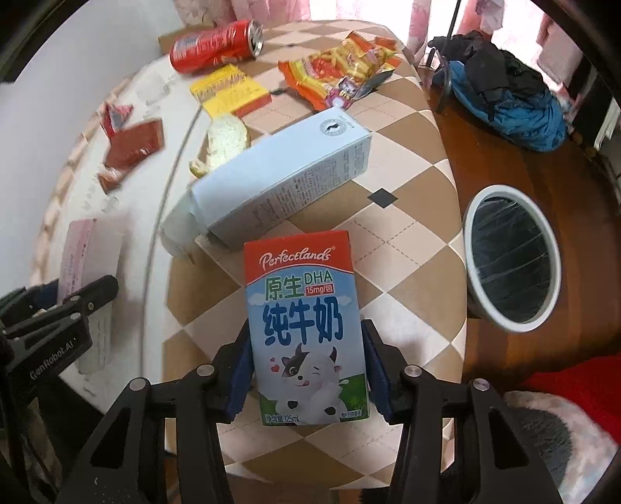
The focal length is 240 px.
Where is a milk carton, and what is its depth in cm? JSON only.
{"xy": [305, 326], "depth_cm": 9.4}
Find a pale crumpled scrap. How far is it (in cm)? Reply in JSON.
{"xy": [225, 145], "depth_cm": 15.7}
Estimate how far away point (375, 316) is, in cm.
12.7
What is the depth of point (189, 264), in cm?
14.6
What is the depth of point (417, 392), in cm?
6.3
